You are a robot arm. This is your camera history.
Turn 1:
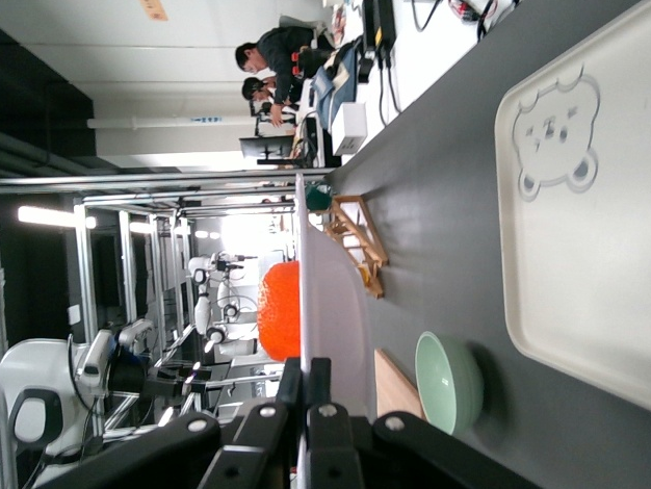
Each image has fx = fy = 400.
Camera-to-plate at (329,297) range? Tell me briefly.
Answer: Depth: 183 mm.
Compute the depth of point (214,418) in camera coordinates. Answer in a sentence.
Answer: It's 118 mm away.
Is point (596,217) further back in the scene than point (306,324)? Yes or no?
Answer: Yes.
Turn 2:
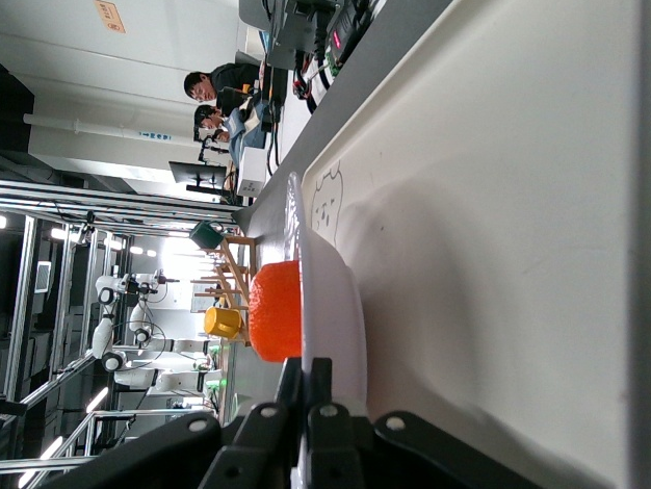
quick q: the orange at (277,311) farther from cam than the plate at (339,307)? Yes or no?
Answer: Yes.
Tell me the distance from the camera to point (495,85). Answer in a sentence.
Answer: It's about 147 mm away.
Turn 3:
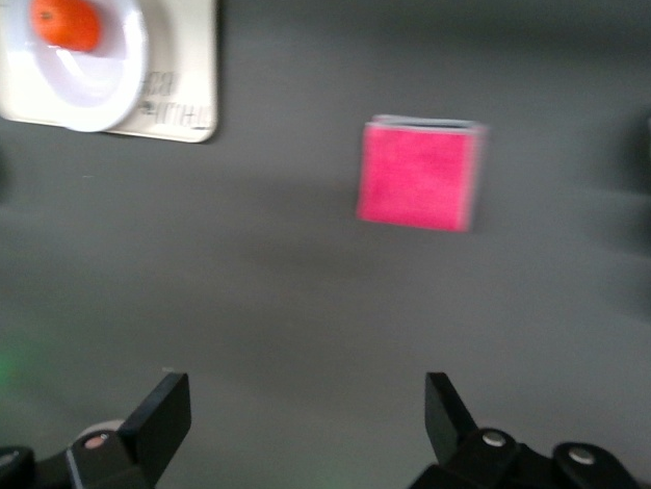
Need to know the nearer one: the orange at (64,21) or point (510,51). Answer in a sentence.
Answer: That would be point (510,51).
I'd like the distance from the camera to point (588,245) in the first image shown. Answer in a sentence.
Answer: That's 328 mm.
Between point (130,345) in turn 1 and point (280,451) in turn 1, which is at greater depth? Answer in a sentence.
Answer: It would be point (130,345) in turn 1.
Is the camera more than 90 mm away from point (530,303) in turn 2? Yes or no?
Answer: Yes.
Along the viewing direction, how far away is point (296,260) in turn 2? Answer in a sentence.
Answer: The camera is 240 mm from point (296,260) in turn 2.
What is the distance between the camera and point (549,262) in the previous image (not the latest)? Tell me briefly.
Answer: Around 114 mm.
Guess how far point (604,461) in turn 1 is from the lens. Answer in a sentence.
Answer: It's roughly 324 mm from the lens.
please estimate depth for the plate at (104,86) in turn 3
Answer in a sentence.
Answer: The plate at (104,86) in turn 3 sits about 553 mm away.
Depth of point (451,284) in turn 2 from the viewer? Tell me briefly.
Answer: Close to 162 mm.
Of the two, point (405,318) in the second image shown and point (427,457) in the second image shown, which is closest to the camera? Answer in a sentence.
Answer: Point (427,457) in the second image shown is nearer.
